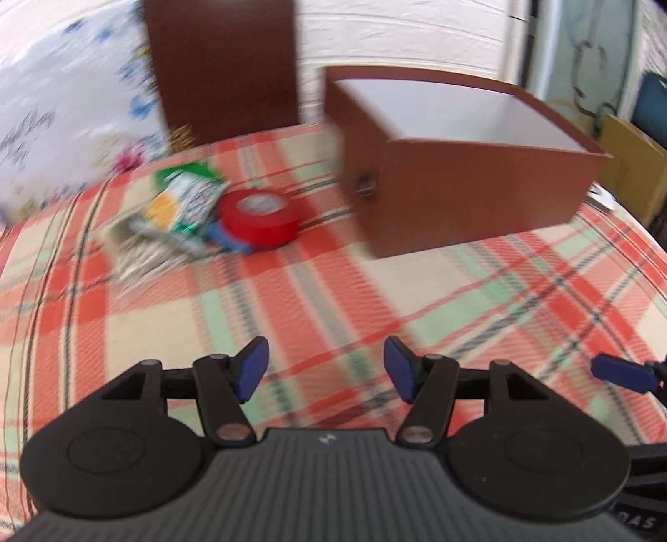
1. farther from camera: point (75, 186) or the red tape roll at (259, 216)?
Point (75, 186)
2. How far does the camera sit from the open brown cardboard box at (480, 196) (centimeters)?
21.3 cm
3. Which is the more faraway one, point (173, 350) or point (318, 136)?
Point (318, 136)
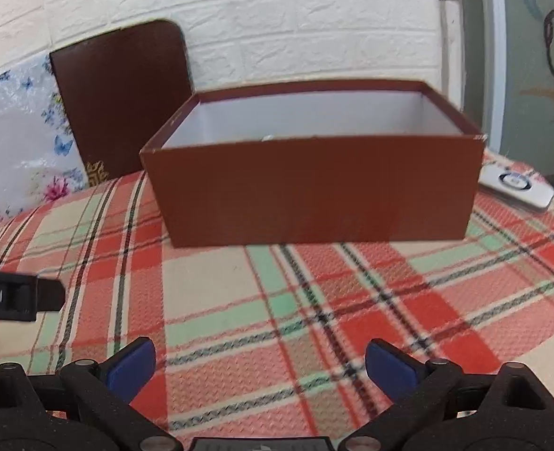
4. farther from camera: point (147, 107) or point (83, 342)?
Point (147, 107)
5. How far does the camera sit from the plaid tablecloth at (305, 304) (centimeters)?
24.9 cm
6. Which is the more faraway one, point (447, 74) or point (260, 413)?
Point (447, 74)
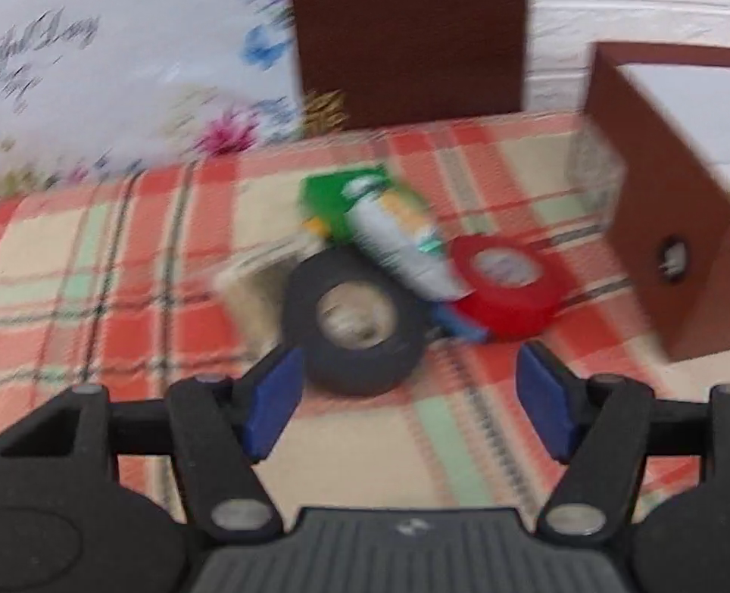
7. farther from camera: point (160, 205) or the black tape roll at (359, 323)?
Point (160, 205)
8. How far does the camera sit from point (633, 248) (centimeters)?
30.3 cm
9. Which is the more faraway one, point (687, 174) or point (600, 300)?
Point (600, 300)
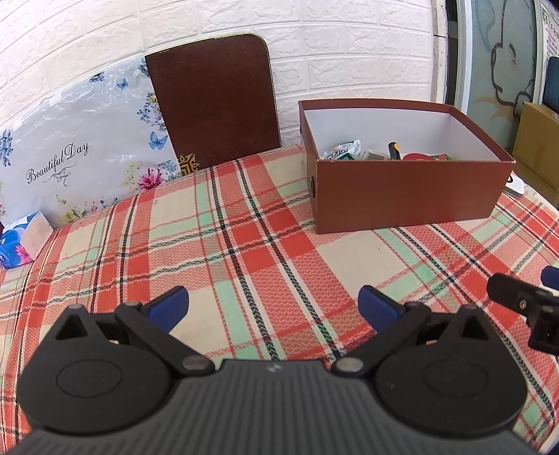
10. farther from camera: the plaid tablecloth at (244, 252) or point (276, 130)?
Point (276, 130)
11. How far does the camera sit from the brown board at (213, 102) (centimeters)?
41.7 cm
12. Which is the more faraway one, the brown box at (401, 189) or point (374, 316)?
The brown box at (401, 189)
